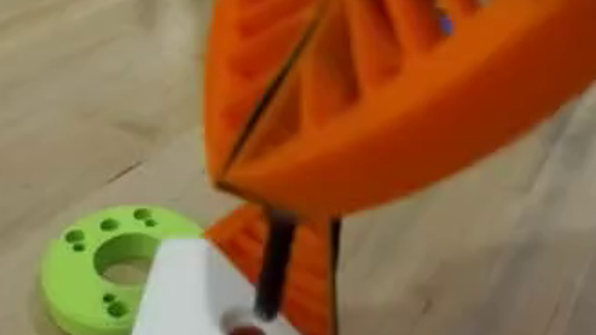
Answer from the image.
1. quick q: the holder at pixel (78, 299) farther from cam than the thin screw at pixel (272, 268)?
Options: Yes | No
Yes
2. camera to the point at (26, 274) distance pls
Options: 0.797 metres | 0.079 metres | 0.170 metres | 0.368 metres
0.368 metres
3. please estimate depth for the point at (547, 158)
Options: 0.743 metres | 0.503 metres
0.503 metres
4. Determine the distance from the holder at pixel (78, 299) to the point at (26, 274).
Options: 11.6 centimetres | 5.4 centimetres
5.4 centimetres
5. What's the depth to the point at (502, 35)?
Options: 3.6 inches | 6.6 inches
3.6 inches
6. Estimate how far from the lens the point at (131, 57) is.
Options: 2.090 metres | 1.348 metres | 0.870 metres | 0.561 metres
0.561 metres
